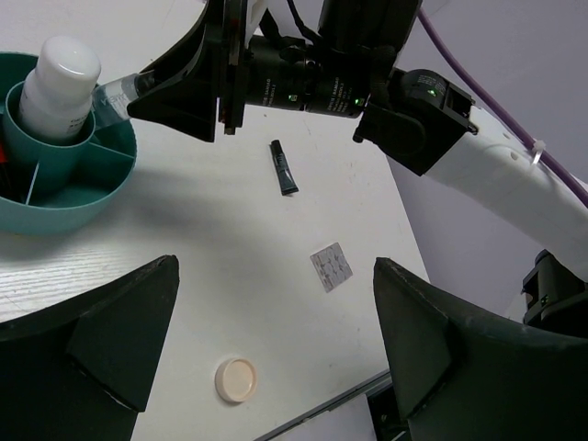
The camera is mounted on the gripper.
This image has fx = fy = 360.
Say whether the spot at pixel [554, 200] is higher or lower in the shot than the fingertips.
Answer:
higher
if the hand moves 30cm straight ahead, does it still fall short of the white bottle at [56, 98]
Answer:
no
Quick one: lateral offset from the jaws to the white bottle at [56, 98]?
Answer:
left: 156mm
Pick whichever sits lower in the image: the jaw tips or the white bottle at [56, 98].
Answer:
the jaw tips
